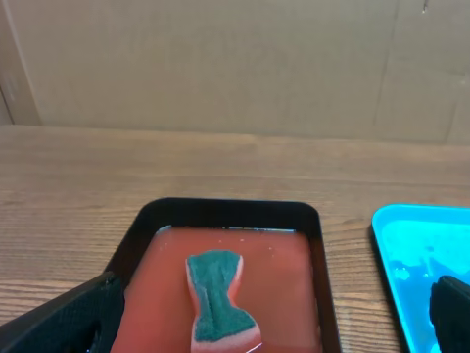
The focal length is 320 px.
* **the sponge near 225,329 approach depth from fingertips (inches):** 3.5
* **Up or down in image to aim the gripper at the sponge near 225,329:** down
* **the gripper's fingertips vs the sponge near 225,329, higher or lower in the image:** higher
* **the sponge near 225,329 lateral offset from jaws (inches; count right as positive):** -1.5
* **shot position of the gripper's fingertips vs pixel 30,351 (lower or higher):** higher
